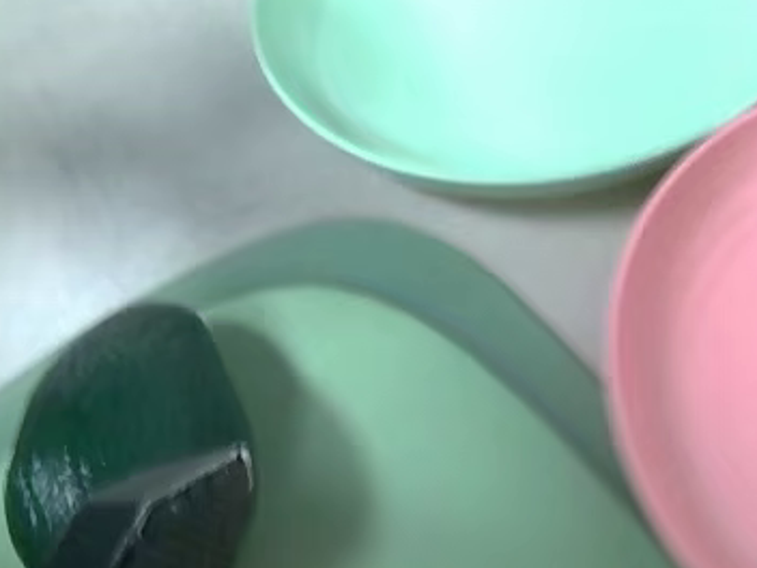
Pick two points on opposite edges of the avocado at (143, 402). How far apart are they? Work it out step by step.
True span ≈ 5.6 cm
Endpoints: (6, 482), (220, 358)
Span in the image = √((220 - 6)² + (482 - 358)²) = 247 px
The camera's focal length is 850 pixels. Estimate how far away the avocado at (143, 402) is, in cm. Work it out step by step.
Depth = focal length × true span / span in the image = 850 × 5.6 / 247 = 19.3 cm
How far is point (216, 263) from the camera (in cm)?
26.6
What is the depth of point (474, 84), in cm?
27.9
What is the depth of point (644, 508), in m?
0.210
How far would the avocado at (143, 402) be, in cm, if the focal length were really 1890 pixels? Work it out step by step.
Depth = focal length × true span / span in the image = 1890 × 5.6 / 247 = 42.9 cm
